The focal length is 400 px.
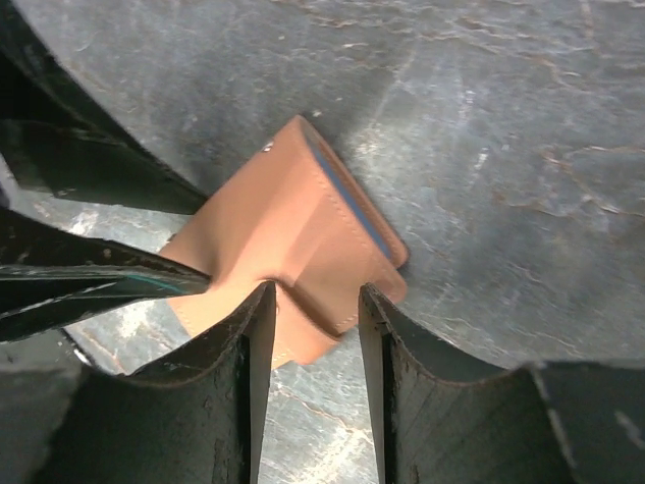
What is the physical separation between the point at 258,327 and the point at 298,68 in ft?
0.36

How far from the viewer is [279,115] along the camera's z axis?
16.9cm

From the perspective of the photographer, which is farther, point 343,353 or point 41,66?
point 343,353

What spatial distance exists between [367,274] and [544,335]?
0.07 meters

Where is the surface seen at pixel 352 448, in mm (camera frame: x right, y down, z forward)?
(14, 98, 187)

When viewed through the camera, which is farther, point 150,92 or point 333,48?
point 150,92

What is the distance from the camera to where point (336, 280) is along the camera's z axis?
155mm

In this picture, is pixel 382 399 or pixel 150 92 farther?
pixel 150 92

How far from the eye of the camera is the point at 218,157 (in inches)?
7.36

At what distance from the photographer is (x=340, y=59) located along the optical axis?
6.04 inches

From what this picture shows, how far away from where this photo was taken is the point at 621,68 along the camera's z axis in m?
0.12

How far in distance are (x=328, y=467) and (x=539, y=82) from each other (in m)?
0.19

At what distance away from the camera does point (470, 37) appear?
13.3 cm

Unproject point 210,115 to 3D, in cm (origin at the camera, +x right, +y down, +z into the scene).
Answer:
(-5.2, -5.8, 18.4)

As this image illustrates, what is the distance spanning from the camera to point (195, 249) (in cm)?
18.2

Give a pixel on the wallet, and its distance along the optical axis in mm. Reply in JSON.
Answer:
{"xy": [292, 243], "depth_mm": 158}

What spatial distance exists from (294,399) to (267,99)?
0.14 m

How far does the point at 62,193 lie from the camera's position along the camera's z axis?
0.17 m
